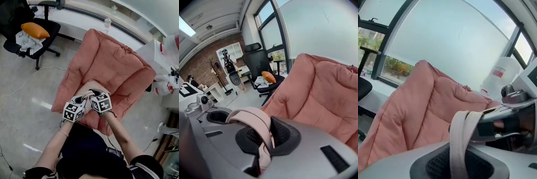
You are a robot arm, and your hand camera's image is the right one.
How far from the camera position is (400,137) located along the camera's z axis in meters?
0.236

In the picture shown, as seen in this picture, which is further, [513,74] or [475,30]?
[475,30]

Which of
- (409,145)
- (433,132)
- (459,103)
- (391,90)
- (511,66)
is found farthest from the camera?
(391,90)

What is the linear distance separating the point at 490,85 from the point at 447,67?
68.5cm

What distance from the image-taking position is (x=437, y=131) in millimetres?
386

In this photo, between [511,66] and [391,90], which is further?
[391,90]

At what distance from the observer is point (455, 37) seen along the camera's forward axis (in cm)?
111.5

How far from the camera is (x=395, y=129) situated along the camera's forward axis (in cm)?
22.7

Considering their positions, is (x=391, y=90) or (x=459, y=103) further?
(x=391, y=90)

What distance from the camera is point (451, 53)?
3.849ft

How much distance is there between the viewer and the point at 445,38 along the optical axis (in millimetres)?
1100

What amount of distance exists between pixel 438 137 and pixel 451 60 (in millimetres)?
1079

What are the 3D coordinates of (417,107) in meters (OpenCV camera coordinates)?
(-0.127, 0.074, 0.326)

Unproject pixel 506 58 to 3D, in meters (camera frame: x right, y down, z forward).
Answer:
(0.625, -0.354, 0.729)

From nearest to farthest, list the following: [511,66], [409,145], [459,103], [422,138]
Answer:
[409,145]
[422,138]
[459,103]
[511,66]

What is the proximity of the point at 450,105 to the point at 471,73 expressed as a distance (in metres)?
1.011

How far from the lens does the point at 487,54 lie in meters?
1.257

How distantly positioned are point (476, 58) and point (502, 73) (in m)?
0.626

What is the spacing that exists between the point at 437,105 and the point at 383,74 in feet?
3.989

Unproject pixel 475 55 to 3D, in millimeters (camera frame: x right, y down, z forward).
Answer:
(437, -557, 1233)

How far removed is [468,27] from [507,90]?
1.386 m

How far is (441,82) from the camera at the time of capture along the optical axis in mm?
450

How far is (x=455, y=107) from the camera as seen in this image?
1.434 ft
